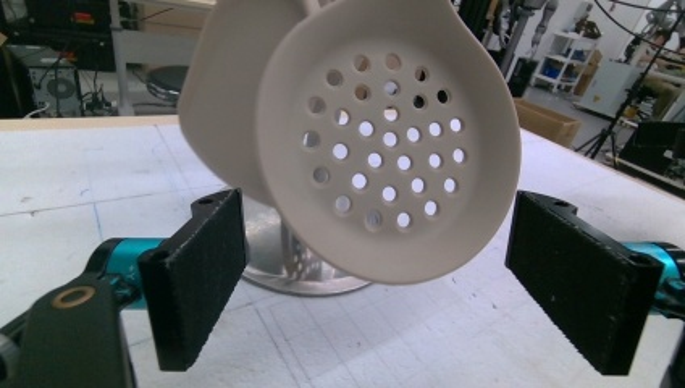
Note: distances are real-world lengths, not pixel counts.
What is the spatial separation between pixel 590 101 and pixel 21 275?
19.491 feet

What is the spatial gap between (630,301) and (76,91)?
176.5 centimetres

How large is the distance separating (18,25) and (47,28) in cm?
13.6

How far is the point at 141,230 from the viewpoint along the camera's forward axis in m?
0.231

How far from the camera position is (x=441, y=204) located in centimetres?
16.1

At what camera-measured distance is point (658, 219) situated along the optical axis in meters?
0.422

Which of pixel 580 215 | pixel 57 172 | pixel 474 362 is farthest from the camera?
pixel 580 215

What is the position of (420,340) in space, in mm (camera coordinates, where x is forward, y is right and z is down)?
(201, 45, 85)

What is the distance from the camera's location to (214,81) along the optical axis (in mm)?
158

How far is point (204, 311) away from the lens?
0.252 feet

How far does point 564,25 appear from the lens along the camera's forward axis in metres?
4.947

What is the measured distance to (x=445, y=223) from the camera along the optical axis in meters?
0.161

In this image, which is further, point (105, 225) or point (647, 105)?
point (647, 105)

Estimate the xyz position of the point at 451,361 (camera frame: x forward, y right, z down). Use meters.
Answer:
(0.193, 0.060, 0.093)

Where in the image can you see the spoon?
[217, 104]

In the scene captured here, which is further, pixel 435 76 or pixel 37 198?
pixel 37 198

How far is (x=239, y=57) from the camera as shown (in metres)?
0.157

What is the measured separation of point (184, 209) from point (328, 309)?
134 millimetres

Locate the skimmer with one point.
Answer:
(386,146)
